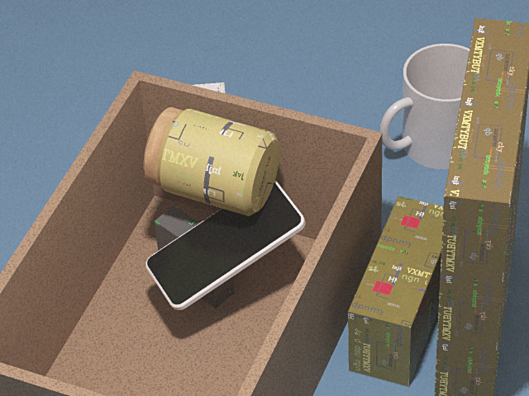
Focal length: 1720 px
I need to know: is the jar at (212, 160) over 8 feet from the camera? (yes/no)
=> No
i need the depth for the phone at (221, 248)
=> It's about 5.4 feet away.
Where along the depth axis is the box at (397, 294), counting from the camera?
=> Looks like 5.2 feet.
